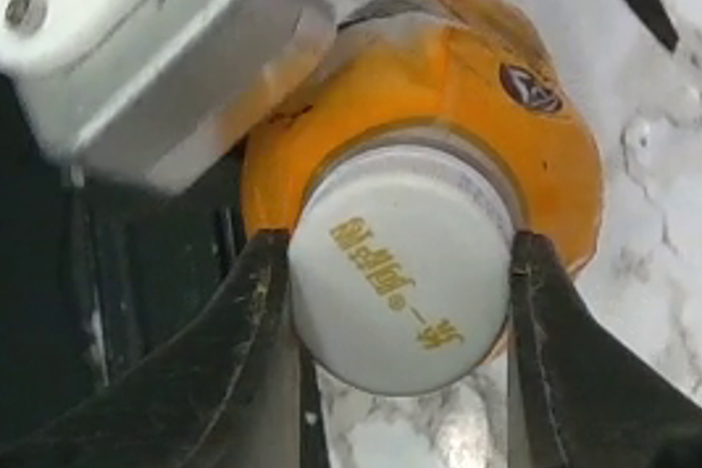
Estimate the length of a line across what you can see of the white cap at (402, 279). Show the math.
Physical span ≈ 3.4 cm
Endpoints: (402, 145), (402, 393)
Span in the image = 393 - 145 = 248 px
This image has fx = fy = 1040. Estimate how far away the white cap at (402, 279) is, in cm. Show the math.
Distance from the camera = focal length · physical span / span in the image = 1040 · 3.4 / 248 = 14.3 cm
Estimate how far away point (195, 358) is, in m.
0.097
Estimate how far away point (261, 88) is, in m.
0.150
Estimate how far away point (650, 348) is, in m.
0.418
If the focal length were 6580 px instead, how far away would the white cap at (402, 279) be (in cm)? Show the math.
Distance from the camera = focal length · physical span / span in the image = 6580 · 3.4 / 248 = 90.2 cm
